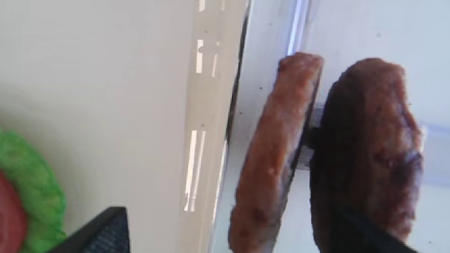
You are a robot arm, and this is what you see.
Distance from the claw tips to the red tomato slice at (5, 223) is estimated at 5.5 inches.
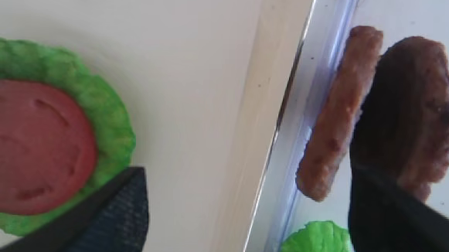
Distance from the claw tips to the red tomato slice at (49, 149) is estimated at 5.8 inches.
